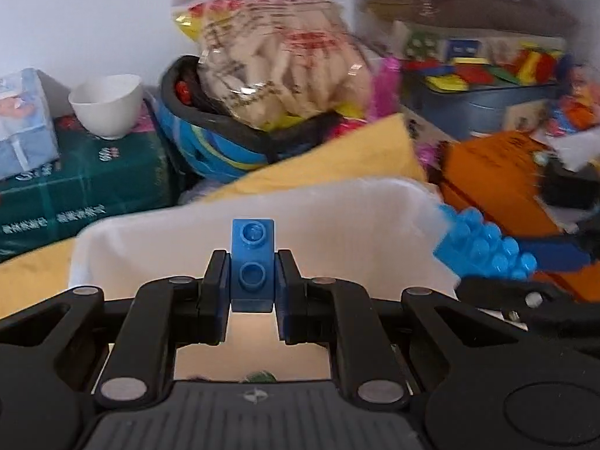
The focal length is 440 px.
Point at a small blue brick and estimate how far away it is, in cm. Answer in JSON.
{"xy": [252, 244], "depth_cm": 14.4}
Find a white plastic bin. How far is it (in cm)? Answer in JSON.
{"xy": [327, 215], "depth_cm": 34.4}
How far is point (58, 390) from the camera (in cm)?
5.5
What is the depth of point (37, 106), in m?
0.461
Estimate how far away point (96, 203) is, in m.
0.494
